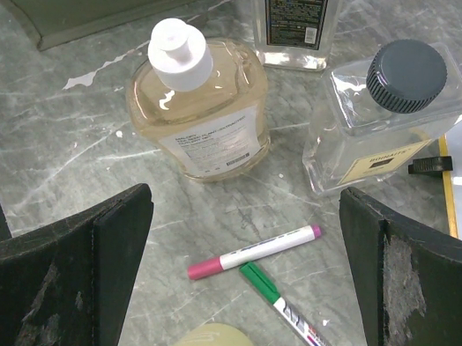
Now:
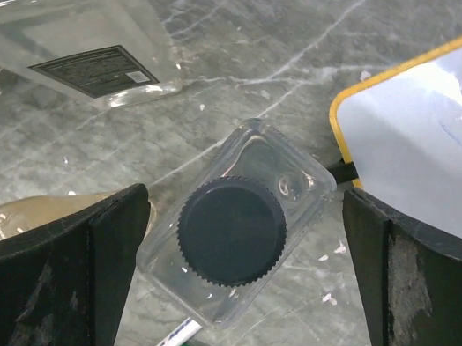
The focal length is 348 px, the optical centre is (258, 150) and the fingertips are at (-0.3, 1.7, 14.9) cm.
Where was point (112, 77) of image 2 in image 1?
[294, 28]
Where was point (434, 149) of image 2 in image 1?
out of view
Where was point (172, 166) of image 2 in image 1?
[293, 121]
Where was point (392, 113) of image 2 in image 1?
out of view
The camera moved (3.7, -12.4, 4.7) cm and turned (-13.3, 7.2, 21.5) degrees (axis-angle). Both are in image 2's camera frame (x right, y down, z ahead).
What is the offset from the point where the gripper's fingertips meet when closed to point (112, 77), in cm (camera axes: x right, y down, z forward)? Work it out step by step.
In image 1: (294, 28)
Lens distortion: small
Without the rotation = (294, 28) rotated by (13.3, -7.2, -21.5) degrees = (183, -68)
Parallax in y = -68 - 77 = -145 px
Pixels from centre = -68 - 150 = -218 px
Depth = (focal length · move down - pixels from centre · move ahead) / parallax = (348 · (-12.4) - (-218) · 4.7) / (-145) = (-4315.2 - (-1024.6)) / (-145) = -3290.6 / (-145) = 22.7 cm
Right of the camera = (x - centre x) · depth / focal length = (112 - 258) · 22.7 / 348 = -9.5 cm
Down from the camera = (y - centre y) · depth / focal length = (77 - 150) · 22.7 / 348 = -4.8 cm
Offset = (right, down, depth) - fingertips = (-9.5, -4.8, 22.7) - (-0.3, 1.7, 14.9) = (-9.2, -6.5, 7.8) cm
Between the fingers? no
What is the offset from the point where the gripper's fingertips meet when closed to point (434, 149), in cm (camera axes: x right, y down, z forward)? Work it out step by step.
In image 1: out of view, so can't triangulate
Depth ≈ 23.1 cm
Right of the camera = (x - centre x) · depth / focal length = (434 - 258) · 23.1 / 348 = 11.7 cm
Down from the camera = (y - centre y) · depth / focal length = (149 - 150) · 23.1 / 348 = -0.1 cm
Offset = (right, down, depth) - fingertips = (11.7, -0.1, 23.1) - (-0.3, 1.7, 14.9) = (12.0, -1.8, 8.2) cm
Between the fingers? no
